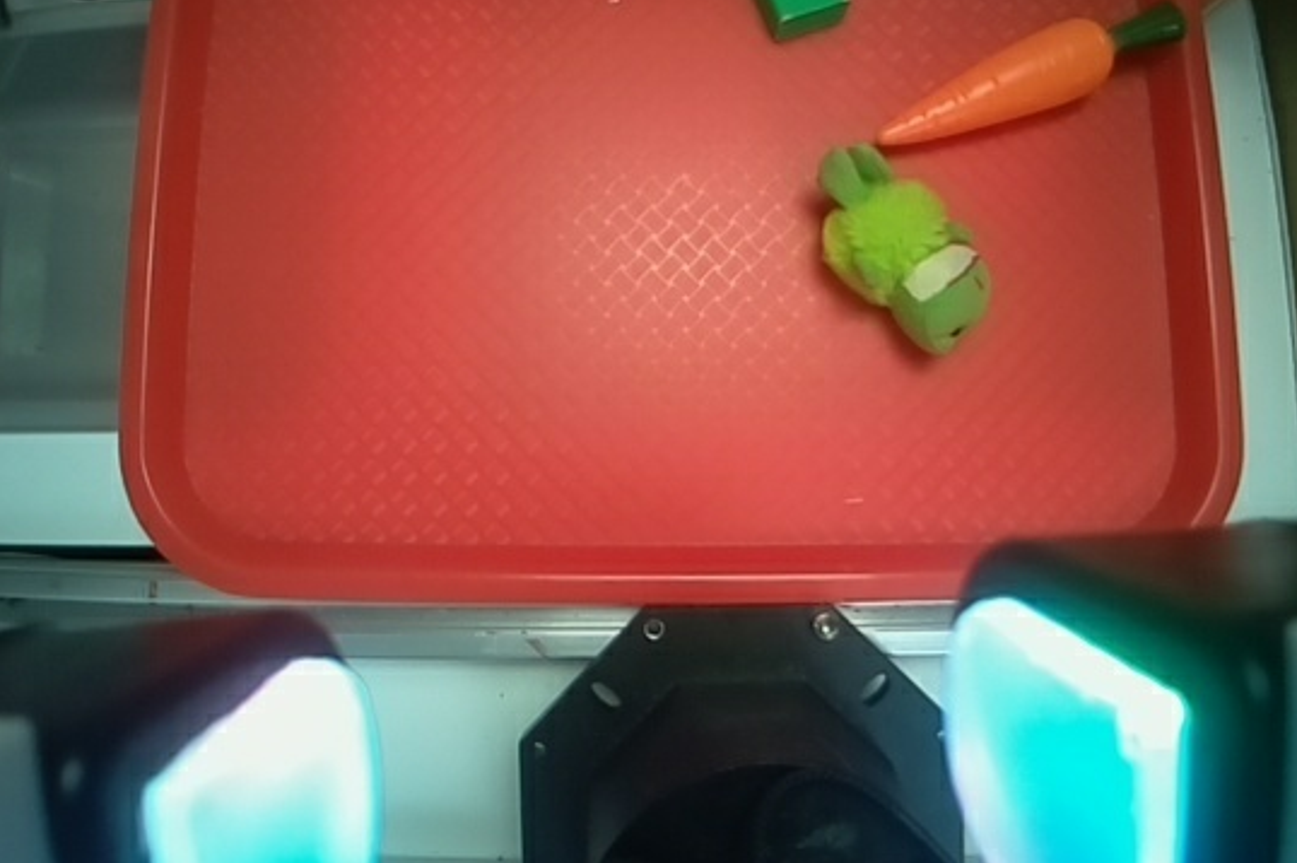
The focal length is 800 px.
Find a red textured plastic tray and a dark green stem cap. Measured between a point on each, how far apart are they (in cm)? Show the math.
Red textured plastic tray: at (182, 268), depth: about 29.7 cm
Dark green stem cap: at (1148, 30), depth: about 29.7 cm
Offset in the image plane: about 38.6 cm
Depth offset = 29.7 - 29.7 = 0.0 cm
Total distance = sqrt(offset in the image plane^2 + depth offset^2) = sqrt(38.6^2 + 0.0^2) = 38.6 cm
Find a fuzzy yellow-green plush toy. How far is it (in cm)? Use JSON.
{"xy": [902, 254], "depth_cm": 27.5}
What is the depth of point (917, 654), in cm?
29.2
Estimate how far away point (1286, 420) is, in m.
0.307
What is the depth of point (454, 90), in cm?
30.8
